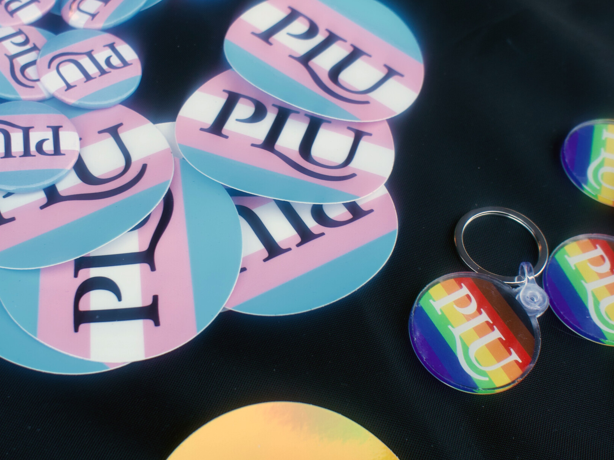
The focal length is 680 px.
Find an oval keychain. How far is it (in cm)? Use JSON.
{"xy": [481, 317], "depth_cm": 18.8}
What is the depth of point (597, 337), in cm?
18.8
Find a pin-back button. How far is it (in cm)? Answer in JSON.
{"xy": [20, 146], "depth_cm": 18.9}
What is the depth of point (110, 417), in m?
0.17
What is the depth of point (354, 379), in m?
0.18
